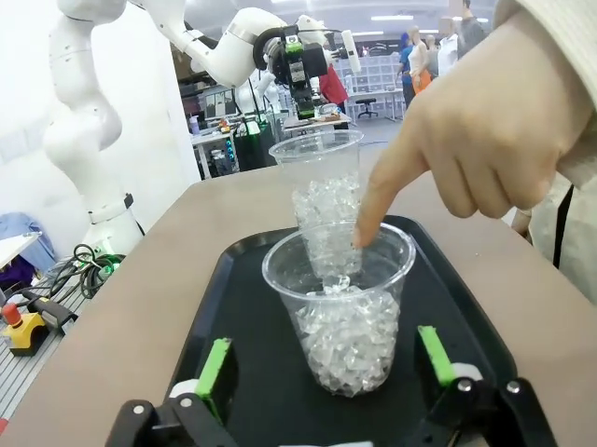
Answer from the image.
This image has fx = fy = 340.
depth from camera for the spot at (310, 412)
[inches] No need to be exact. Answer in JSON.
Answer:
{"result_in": 8}
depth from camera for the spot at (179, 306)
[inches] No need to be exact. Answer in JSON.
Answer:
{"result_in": 14}
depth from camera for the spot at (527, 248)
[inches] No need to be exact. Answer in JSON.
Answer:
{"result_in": 12}
